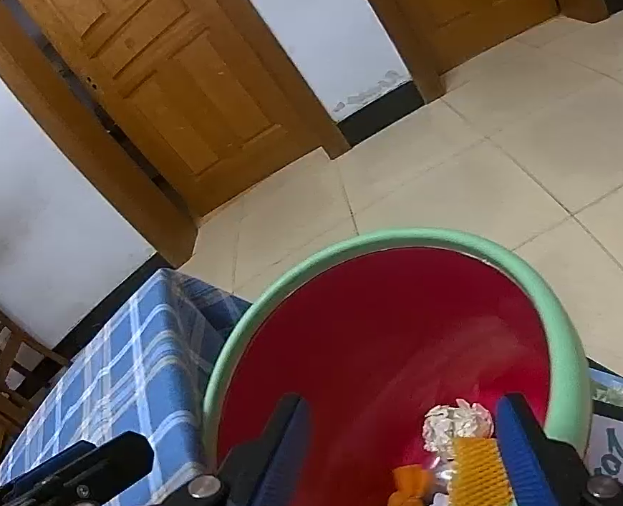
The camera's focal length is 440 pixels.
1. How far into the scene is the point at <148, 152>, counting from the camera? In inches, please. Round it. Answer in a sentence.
The camera is separated from the point at <148, 152> by 81 inches.
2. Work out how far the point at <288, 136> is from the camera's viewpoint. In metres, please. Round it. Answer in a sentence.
From the lens, the point at <288, 136> is about 1.97 metres away.
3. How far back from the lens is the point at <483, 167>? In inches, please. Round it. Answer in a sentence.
In this image, the depth of the point at <483, 167> is roughly 46 inches.
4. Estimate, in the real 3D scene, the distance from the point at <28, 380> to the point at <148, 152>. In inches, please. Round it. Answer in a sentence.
Taking depth into account, the point at <28, 380> and the point at <148, 152> are 64 inches apart.
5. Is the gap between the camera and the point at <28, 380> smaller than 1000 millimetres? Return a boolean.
false
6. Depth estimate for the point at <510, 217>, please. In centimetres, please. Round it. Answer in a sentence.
Looking through the camera, the point at <510, 217> is about 98 centimetres away.
